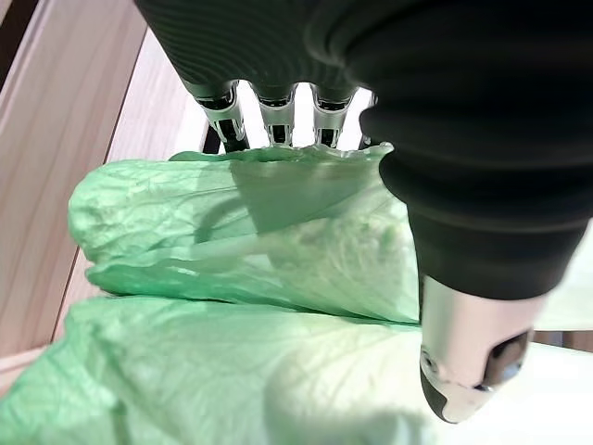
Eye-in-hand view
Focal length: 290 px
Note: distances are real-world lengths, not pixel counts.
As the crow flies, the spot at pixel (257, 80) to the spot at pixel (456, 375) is 0.094 m.
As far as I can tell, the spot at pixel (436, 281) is 0.066 m from the camera.
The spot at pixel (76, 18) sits 0.150 m from the camera.
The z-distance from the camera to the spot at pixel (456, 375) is 0.076 m.
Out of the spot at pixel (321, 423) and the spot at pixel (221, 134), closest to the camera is the spot at pixel (321, 423).
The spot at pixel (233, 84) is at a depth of 0.113 m.
